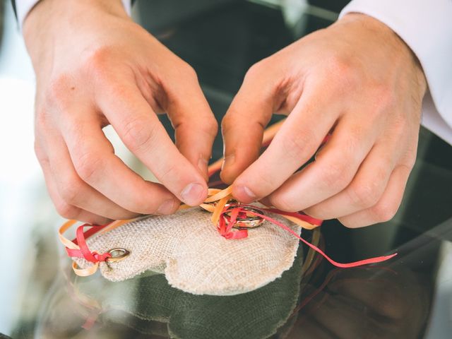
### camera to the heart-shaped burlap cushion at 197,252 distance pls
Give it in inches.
Approximately 16.9 in.

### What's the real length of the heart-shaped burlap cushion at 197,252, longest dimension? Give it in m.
Estimated 0.127 m.

